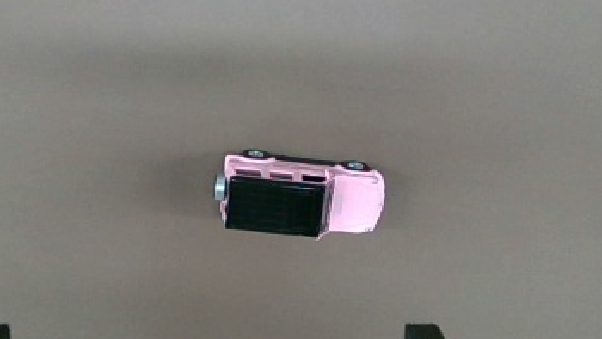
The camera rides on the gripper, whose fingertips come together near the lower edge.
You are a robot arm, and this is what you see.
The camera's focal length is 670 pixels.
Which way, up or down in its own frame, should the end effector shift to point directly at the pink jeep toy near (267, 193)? down
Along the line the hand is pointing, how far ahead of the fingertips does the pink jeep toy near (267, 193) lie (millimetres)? 318mm
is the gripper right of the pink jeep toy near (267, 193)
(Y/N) N
